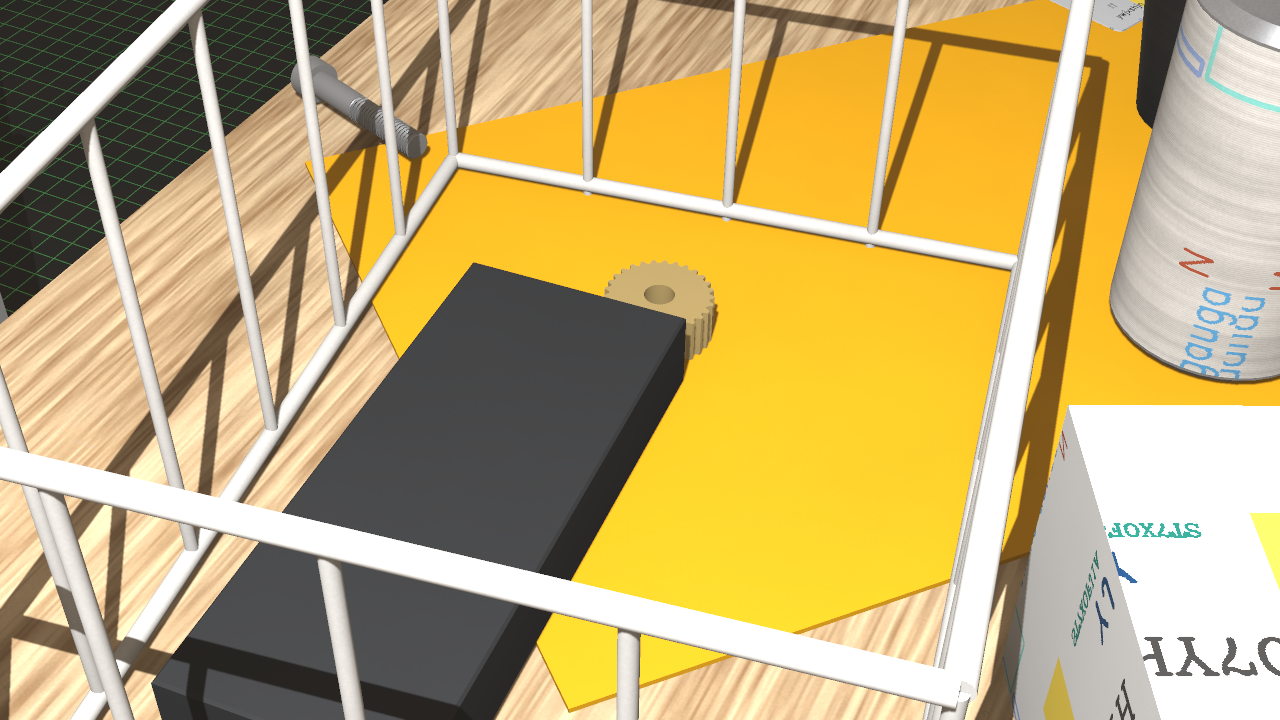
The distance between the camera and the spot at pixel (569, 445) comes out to 0.449 metres.
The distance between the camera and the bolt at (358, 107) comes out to 0.599 metres.
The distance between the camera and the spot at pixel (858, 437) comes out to 0.491 metres.
